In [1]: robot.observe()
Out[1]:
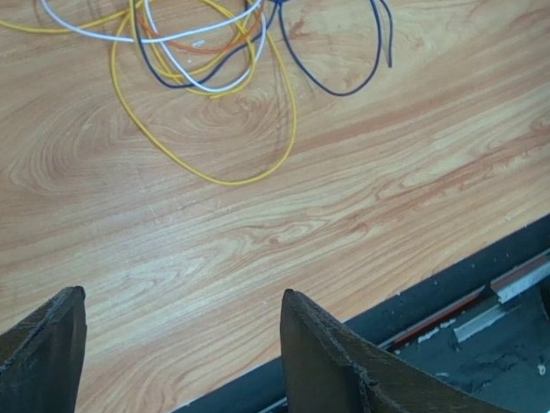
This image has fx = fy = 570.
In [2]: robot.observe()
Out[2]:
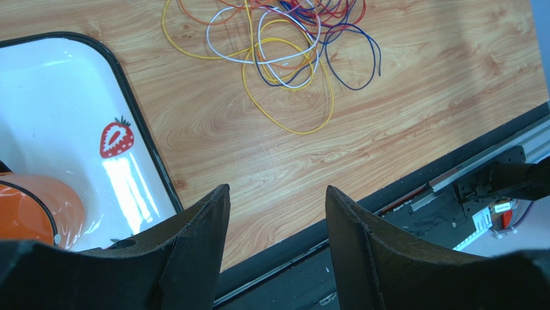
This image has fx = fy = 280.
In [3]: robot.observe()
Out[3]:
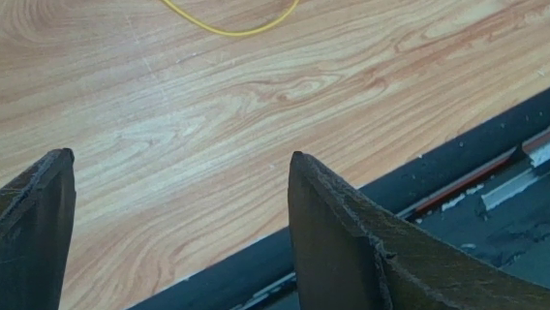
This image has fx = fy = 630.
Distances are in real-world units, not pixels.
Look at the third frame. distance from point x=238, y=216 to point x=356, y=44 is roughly thirteen centimetres
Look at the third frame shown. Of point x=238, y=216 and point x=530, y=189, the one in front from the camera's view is point x=238, y=216.
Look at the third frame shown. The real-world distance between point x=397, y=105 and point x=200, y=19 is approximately fifteen centimetres.
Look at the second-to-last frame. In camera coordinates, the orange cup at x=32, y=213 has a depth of nineteen centimetres.
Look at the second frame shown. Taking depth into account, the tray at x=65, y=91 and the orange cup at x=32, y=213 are thirteen centimetres apart.
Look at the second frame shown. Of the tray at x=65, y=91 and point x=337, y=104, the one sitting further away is point x=337, y=104.
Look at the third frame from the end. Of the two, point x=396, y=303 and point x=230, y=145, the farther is point x=396, y=303.
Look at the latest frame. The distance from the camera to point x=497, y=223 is forty-eight centimetres.
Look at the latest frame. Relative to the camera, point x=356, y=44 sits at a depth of forty-one centimetres.
